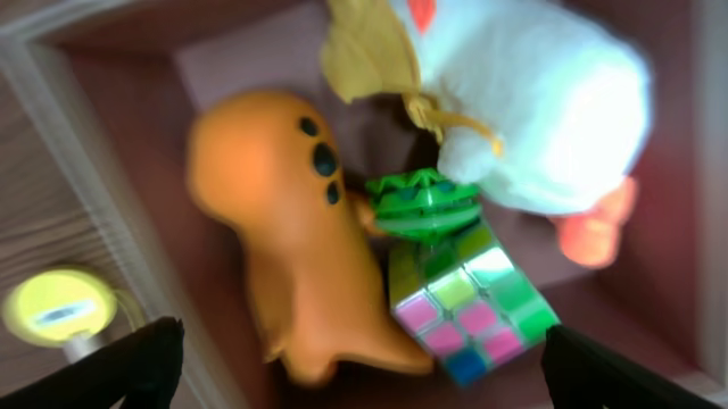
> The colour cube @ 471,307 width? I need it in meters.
0.055 m
